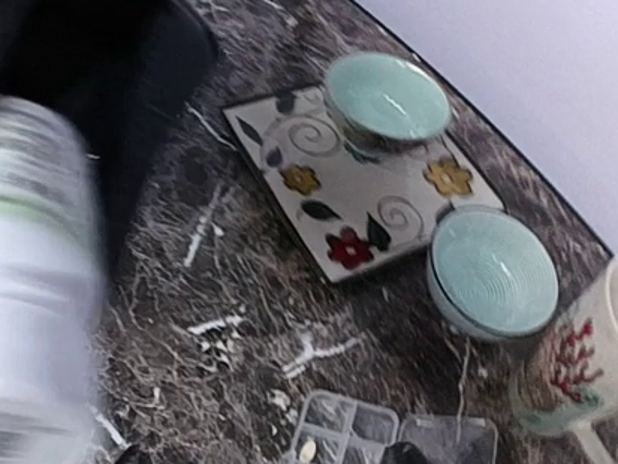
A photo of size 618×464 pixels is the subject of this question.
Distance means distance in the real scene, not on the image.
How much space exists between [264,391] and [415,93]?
0.988 feet

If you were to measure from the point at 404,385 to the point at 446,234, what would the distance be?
117 millimetres

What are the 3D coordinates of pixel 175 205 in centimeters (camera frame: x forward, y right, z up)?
(41.2, -10.9, 2.1)

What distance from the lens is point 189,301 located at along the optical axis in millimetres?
364

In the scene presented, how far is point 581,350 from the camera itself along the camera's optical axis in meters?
0.282

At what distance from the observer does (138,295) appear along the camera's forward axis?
1.175 ft

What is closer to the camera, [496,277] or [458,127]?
[496,277]

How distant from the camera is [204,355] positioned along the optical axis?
343mm

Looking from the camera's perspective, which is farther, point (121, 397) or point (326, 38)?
point (326, 38)

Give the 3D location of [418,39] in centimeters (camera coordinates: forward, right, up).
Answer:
(63.9, 14.8, 25.3)

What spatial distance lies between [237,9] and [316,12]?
0.348 ft

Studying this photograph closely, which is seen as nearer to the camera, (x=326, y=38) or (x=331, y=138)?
(x=331, y=138)

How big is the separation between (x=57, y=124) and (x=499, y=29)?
22.48 inches

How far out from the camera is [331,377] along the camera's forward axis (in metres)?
0.353

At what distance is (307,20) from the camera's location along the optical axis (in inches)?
24.42

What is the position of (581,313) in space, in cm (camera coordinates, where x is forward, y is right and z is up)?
(29.0, 17.2, -5.2)

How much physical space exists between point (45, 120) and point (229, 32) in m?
0.554

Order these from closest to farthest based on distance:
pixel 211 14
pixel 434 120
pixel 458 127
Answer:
pixel 434 120 → pixel 458 127 → pixel 211 14

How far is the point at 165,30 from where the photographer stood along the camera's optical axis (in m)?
0.109

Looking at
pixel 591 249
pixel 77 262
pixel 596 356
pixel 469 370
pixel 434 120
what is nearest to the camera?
pixel 77 262

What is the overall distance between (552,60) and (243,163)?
34.8cm

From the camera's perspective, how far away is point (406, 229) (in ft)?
1.414

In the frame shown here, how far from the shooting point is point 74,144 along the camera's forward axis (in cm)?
7.2
